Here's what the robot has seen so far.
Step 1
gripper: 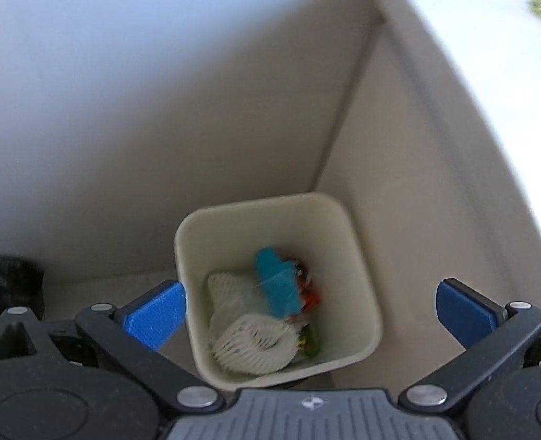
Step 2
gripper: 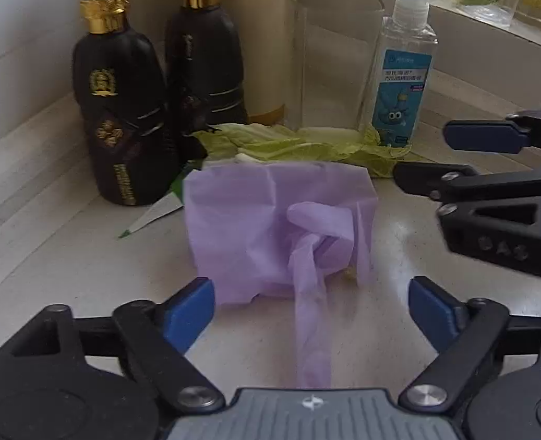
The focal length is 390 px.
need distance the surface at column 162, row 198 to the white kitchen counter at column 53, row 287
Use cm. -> 7.8
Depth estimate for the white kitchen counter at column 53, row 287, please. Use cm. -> 17.5
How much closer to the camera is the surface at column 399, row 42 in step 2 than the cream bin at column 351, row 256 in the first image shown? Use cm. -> 25.2
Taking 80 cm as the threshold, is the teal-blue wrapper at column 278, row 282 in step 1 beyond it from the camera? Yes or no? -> No
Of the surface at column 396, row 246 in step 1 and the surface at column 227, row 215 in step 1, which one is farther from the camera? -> surface at column 227, row 215 in step 1
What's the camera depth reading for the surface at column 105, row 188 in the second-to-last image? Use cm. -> 47.3
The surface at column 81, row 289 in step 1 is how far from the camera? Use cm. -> 78.9
